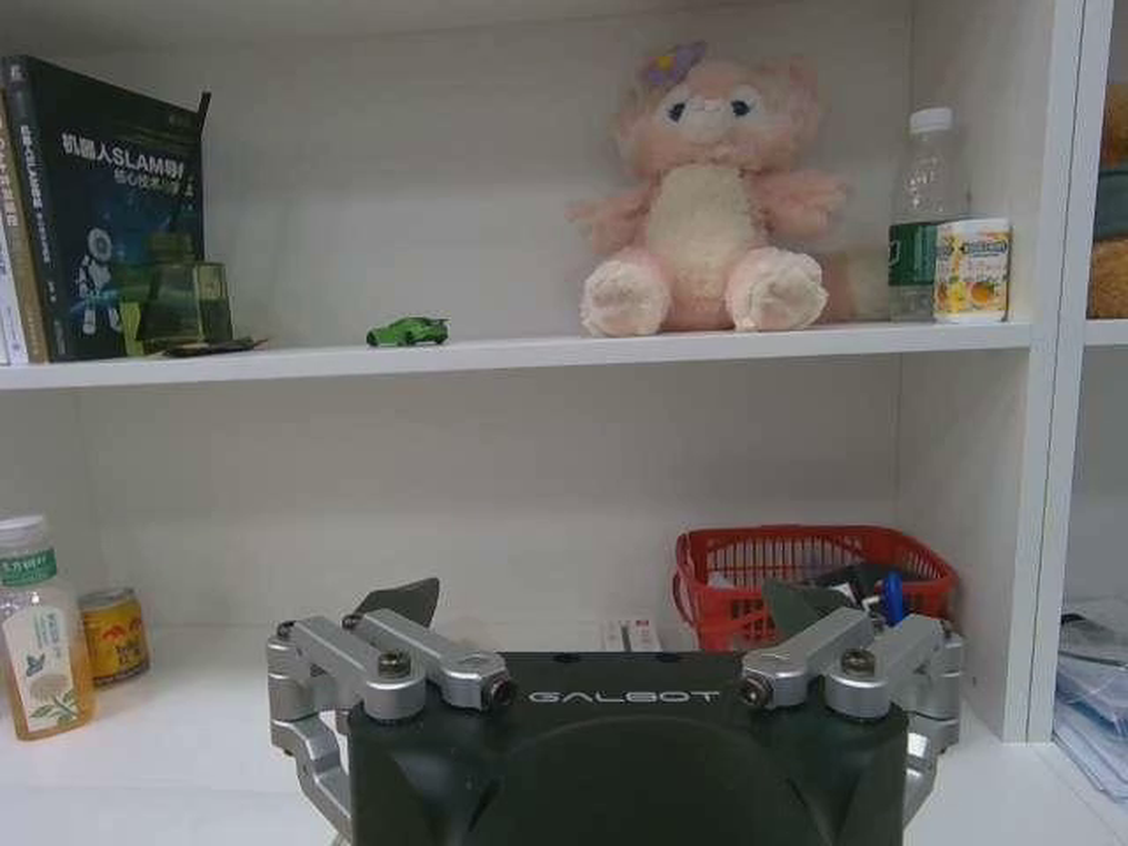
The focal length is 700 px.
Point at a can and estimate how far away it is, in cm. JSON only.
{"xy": [115, 642], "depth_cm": 71.8}
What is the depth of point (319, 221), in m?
0.771
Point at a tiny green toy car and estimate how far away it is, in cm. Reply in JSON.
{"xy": [409, 330], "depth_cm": 59.8}
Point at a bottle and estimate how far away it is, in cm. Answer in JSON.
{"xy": [48, 682], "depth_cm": 63.6}
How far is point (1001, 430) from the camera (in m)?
0.559
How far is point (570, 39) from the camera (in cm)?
71.8
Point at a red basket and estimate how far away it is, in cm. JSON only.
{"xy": [730, 617], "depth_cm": 63.2}
